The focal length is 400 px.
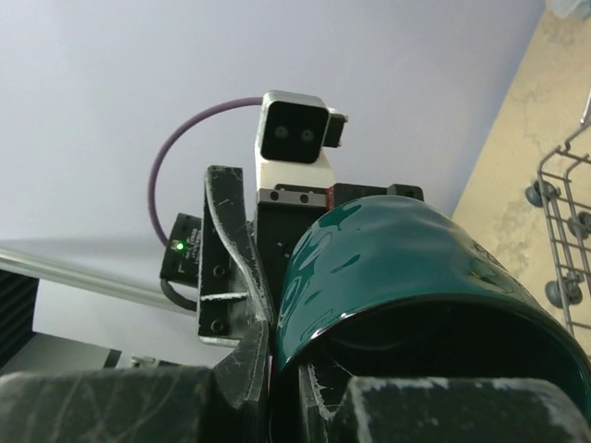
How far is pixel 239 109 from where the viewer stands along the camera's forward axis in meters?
0.75

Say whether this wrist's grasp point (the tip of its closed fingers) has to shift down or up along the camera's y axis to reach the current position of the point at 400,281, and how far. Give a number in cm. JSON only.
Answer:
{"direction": "up", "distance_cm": 2.2}

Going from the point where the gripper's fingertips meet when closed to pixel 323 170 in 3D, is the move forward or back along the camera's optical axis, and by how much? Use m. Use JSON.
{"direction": "forward", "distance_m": 0.137}

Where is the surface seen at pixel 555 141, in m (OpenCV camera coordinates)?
(0.374, -0.115, 0.577)

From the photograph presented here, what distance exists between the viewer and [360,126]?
769mm

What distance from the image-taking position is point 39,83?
0.73m

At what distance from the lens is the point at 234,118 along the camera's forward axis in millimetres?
755

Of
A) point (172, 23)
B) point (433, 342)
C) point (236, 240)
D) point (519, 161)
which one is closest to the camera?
point (433, 342)

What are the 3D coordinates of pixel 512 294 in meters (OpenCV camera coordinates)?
(0.054, 0.018, 0.099)

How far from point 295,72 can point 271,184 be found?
0.52m

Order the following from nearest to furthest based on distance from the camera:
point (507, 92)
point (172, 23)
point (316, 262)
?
point (316, 262), point (172, 23), point (507, 92)

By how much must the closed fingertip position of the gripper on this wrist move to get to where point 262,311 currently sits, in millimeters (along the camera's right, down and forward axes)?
(-9, -1, 17)

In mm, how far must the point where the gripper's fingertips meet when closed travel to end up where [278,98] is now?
162

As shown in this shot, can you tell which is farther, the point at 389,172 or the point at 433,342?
the point at 389,172

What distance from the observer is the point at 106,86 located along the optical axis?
0.73m

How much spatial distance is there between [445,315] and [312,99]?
0.17 metres

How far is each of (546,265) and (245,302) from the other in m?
0.49

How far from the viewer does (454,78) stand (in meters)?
0.74

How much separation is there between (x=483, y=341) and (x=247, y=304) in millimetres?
103

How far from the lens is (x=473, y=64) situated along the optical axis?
73.7 cm

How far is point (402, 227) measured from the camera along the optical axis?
129 millimetres

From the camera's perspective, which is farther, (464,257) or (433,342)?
(433,342)

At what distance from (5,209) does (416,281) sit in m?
0.94

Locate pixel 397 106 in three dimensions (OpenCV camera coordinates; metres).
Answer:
(0.192, -0.216, 0.759)

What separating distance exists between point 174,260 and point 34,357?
12.616 ft

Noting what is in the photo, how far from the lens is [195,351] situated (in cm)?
113.2

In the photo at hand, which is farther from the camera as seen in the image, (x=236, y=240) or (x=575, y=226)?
(x=575, y=226)
